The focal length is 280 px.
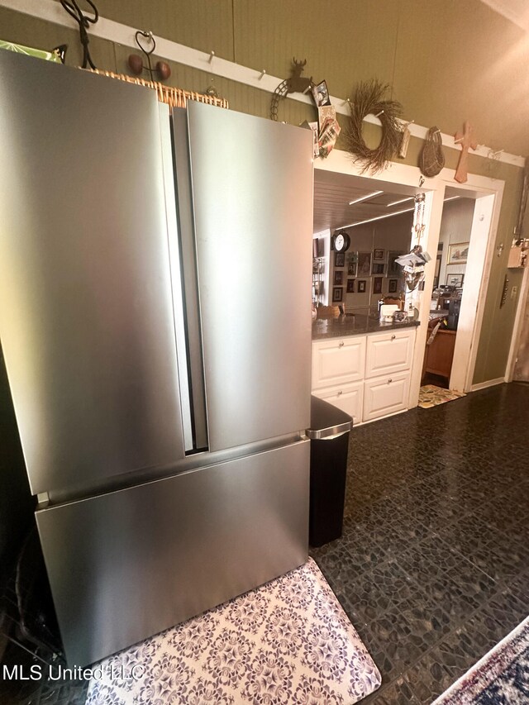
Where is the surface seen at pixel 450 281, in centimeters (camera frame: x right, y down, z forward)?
(315, -121, 484)

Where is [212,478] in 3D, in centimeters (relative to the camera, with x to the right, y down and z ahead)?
(-19, 46, 103)

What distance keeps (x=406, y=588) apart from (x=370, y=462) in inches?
36.8

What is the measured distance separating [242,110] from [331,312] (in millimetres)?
2206

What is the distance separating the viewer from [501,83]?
99.6 inches

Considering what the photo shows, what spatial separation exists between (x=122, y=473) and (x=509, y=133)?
424cm

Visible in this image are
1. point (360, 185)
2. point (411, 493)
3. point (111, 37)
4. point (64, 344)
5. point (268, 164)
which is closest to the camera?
point (64, 344)

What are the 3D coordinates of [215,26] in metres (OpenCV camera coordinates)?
(-0.25, -1.68, 1.47)

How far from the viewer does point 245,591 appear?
4.04ft

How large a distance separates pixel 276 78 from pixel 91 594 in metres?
2.59

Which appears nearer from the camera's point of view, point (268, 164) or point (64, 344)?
point (64, 344)

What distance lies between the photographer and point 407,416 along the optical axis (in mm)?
2826

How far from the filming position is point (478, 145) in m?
2.63

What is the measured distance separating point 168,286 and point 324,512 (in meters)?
1.28

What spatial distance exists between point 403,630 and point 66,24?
112 inches

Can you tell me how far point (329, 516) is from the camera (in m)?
1.44

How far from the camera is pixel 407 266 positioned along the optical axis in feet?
8.73

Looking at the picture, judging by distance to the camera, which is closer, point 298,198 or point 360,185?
point 298,198

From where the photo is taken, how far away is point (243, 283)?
0.94 metres

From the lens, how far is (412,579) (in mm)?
1277

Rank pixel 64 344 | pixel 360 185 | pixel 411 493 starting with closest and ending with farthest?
1. pixel 64 344
2. pixel 411 493
3. pixel 360 185

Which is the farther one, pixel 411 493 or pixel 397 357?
pixel 397 357

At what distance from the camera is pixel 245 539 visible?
3.74 ft
